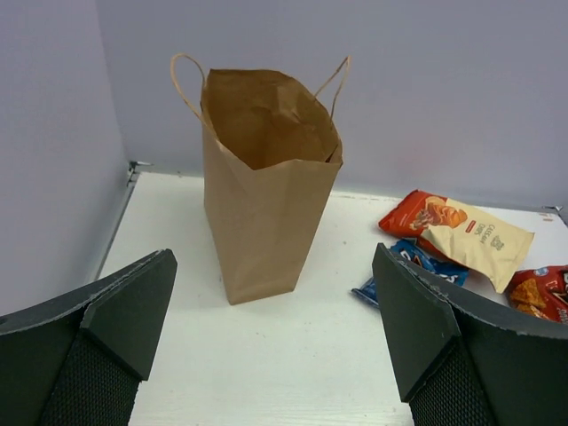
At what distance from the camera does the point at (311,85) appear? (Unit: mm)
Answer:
687
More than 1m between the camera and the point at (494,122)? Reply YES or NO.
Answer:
NO
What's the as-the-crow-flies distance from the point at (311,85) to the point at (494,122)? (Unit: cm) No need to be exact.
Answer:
42
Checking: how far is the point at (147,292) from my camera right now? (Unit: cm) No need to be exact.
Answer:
12
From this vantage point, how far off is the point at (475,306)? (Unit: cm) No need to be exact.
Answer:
9
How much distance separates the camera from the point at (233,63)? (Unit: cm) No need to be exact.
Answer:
65
